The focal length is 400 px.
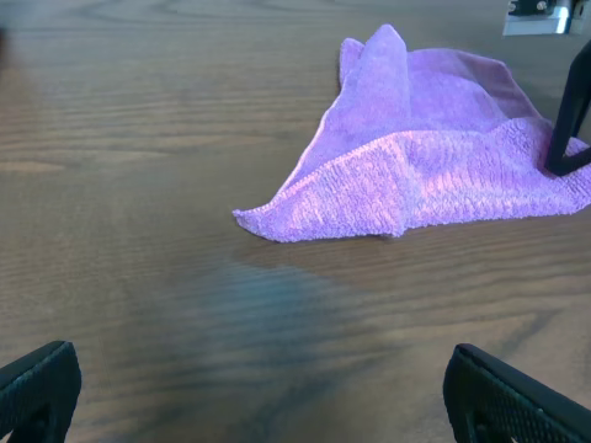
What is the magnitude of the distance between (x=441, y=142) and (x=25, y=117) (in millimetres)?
318

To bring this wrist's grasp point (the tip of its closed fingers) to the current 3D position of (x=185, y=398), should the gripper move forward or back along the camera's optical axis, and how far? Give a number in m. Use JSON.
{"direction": "forward", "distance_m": 0.100}

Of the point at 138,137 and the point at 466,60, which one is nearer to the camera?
the point at 138,137

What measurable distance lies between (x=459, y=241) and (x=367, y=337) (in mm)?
102

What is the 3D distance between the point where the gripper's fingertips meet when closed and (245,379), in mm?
121

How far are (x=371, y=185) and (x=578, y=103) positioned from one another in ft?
0.51

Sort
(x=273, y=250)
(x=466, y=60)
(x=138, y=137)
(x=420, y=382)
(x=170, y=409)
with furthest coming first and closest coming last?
(x=466, y=60) → (x=138, y=137) → (x=273, y=250) → (x=420, y=382) → (x=170, y=409)

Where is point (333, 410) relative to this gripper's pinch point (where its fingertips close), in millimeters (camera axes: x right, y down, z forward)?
(28, 61, 107)

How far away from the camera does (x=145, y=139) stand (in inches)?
12.04

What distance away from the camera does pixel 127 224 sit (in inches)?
9.99

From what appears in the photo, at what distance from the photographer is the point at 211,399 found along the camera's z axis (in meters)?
0.20

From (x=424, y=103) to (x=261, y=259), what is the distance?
8.35 inches

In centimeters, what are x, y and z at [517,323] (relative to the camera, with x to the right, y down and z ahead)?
(13.1, 6.0, 24.8)

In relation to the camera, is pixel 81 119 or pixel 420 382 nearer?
pixel 420 382

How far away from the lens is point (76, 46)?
1.236 ft

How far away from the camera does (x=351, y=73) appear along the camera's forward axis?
37.1 cm

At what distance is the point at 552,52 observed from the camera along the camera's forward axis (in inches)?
18.58

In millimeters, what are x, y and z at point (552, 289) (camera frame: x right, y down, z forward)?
(162, 43, 266)

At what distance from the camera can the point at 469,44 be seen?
46.2 centimetres

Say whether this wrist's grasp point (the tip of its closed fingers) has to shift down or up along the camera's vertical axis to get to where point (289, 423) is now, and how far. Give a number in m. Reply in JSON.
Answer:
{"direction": "down", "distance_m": 0.065}

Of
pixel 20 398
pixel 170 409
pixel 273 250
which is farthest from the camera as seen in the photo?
pixel 273 250

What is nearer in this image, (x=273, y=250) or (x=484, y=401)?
(x=484, y=401)

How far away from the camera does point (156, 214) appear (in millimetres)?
262

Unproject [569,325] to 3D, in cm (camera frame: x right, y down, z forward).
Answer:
(16.2, 6.2, 25.1)

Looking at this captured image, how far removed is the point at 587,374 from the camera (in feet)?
0.77

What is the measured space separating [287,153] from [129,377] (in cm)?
19.5

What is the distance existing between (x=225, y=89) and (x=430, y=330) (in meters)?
0.26
